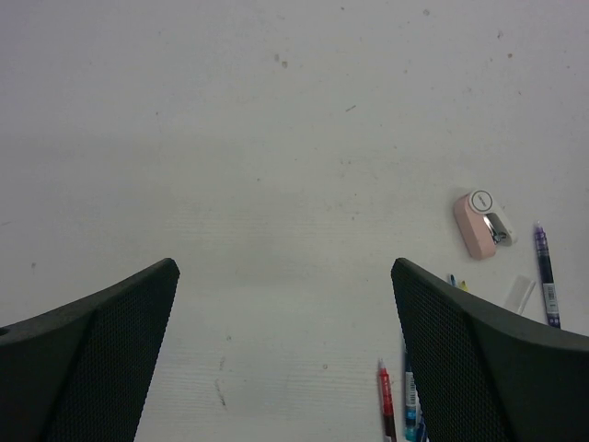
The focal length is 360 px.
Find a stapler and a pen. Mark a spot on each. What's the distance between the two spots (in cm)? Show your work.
Stapler: at (483, 223), depth ≈ 34.3 cm
Pen: at (545, 264), depth ≈ 36.4 cm
Gap in the image plane ≈ 8.6 cm
Depth gap = 36.4 - 34.3 = 2.1 cm
Total distance = sqrt(gap in the image plane^2 + depth gap^2) = sqrt(8.6^2 + 2.1^2) = 8.9 cm
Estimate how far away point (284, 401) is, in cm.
32.2
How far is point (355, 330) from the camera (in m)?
0.339
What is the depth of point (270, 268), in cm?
34.3
